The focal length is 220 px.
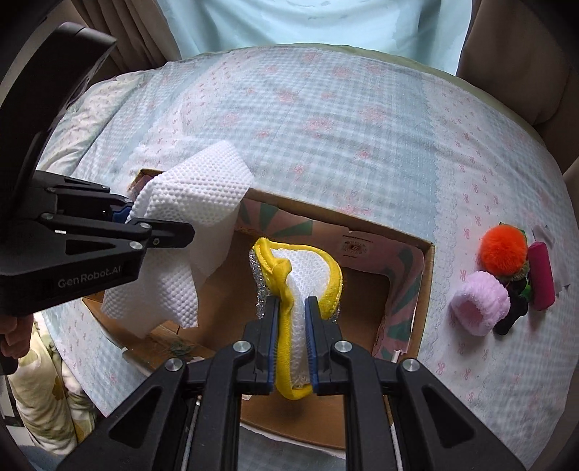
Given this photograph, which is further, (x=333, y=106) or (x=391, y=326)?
(x=333, y=106)

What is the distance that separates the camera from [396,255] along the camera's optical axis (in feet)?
0.577

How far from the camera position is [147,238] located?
0.342ft

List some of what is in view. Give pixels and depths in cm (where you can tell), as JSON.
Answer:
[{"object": "pink fluffy scrunchie", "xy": [478, 303]}, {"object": "checked bedspread", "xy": [344, 127], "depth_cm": 31.8}, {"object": "orange pompom", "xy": [503, 246]}, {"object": "yellow-edged scrubber sponge", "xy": [308, 272]}, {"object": "box", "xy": [429, 268], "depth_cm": 14.0}, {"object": "magenta roll", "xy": [541, 275]}]

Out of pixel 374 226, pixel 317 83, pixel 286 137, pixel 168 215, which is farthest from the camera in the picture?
pixel 317 83

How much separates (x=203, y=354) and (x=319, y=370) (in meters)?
0.176

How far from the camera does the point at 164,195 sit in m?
0.124

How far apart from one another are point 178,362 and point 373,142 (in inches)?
14.01

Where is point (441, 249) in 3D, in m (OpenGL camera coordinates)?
(0.196, -0.002, -0.240)

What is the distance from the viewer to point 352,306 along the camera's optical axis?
8.97 inches

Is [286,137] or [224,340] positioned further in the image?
[286,137]

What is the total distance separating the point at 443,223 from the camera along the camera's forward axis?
0.249 meters

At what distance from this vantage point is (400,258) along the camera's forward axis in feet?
0.584

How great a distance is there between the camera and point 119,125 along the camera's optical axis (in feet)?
1.526

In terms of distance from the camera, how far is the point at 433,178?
0.271 meters

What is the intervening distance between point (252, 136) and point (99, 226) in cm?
31.3

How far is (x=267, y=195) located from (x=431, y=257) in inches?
5.46

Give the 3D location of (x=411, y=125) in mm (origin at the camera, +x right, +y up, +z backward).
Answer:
(216, 218, -307)
